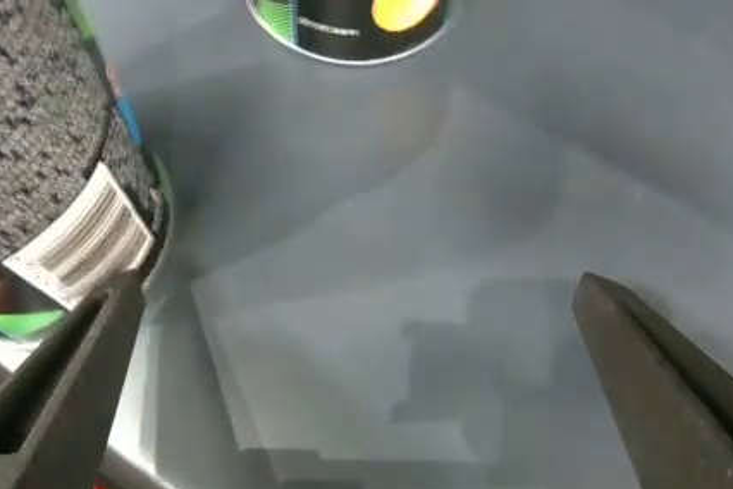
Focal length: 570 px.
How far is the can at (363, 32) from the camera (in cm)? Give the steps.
Physical size: about 5.2 cm
Opposite edges: (267, 32), (443, 32)
Apparent size = 443 - 267 = 176 px
Depth = focal length * physical size / apparent size = 570 * 5.2 / 176 = 16.8 cm
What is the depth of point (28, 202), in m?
0.10
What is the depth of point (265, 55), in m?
0.17
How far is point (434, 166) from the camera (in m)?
0.15
